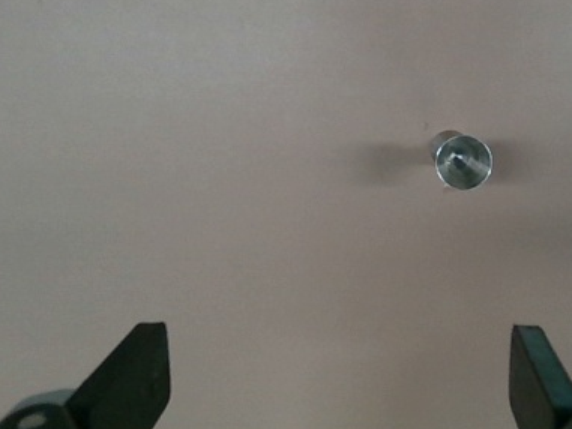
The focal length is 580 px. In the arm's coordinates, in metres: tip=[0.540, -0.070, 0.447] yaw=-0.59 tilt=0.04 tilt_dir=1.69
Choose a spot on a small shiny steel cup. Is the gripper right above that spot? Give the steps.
Small shiny steel cup: at (463, 156)
Going straight down, the gripper lands at: (377, 174)
Error right in the picture ≈ 0.077 m
Error up in the picture ≈ 0.027 m
Picture right, in the arm's axes = (cos(yaw), sin(yaw)) = (cos(-0.59), sin(-0.59)) = (0.831, -0.556)
Picture up, in the arm's axes = (-sin(yaw), cos(yaw)) = (0.556, 0.831)
Move = error right × picture right + error up × picture up = 0.077 × (0.831, -0.556) + 0.027 × (0.556, 0.831) = (0.079, -0.020) m
Target = tip + move = (0.540, -0.070) + (0.079, -0.020) = (0.619, -0.090) m
Length of the move = √(0.079² + (-0.020)²) = 0.081 m
Lined up (within 0.02 m)? 0.081 ≥ 0.02, so no
